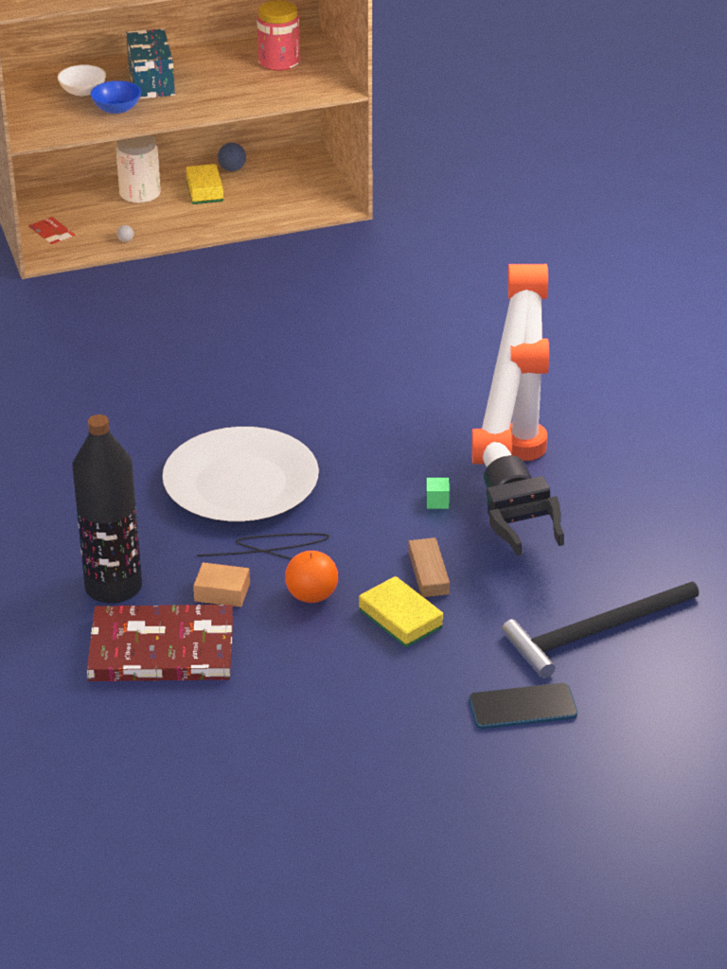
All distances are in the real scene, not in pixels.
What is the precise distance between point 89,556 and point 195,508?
25.4cm

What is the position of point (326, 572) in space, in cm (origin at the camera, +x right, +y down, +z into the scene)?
(-5.6, 13.3, 339.8)

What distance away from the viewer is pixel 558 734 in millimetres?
3209

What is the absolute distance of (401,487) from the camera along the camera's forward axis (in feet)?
12.024

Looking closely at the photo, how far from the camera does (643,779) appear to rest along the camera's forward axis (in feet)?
10.296

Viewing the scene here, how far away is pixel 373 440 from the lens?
3767 mm

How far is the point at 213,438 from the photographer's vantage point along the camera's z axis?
3.742m

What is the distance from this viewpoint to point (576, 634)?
3.350m

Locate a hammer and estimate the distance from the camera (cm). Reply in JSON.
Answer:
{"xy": [590, 626], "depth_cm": 335.9}

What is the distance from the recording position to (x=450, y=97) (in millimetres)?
4719

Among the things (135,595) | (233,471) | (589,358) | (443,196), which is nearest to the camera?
(135,595)

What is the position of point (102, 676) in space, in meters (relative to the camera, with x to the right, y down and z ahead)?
(-0.379, 0.279, 3.296)

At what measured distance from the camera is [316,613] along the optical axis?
341.9cm

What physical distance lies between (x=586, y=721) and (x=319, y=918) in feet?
1.722

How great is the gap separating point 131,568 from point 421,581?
1.444 feet

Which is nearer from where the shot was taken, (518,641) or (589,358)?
(518,641)

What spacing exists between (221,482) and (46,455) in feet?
0.991

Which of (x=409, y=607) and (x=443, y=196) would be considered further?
(x=443, y=196)
